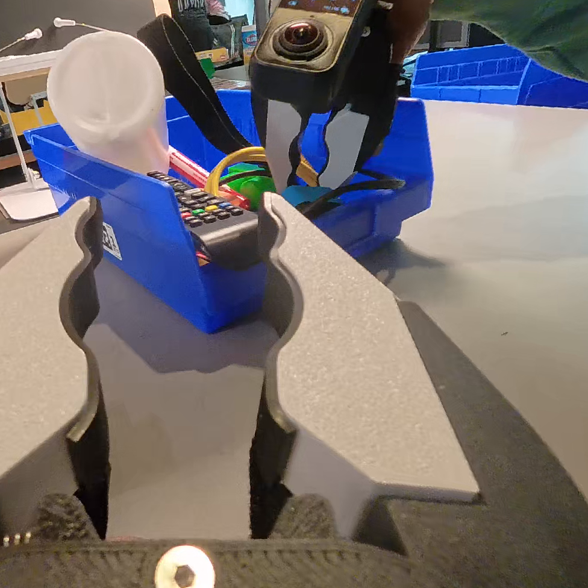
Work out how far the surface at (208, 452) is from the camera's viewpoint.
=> About 22.3 centimeters
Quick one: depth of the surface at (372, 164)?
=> About 39.9 centimeters
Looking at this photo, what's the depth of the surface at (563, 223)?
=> About 41.5 centimeters
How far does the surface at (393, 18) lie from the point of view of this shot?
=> About 30.6 centimeters
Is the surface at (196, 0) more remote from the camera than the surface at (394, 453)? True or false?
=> True
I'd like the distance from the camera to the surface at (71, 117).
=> About 26.2 centimeters
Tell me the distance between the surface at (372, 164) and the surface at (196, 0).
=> About 356.5 centimeters
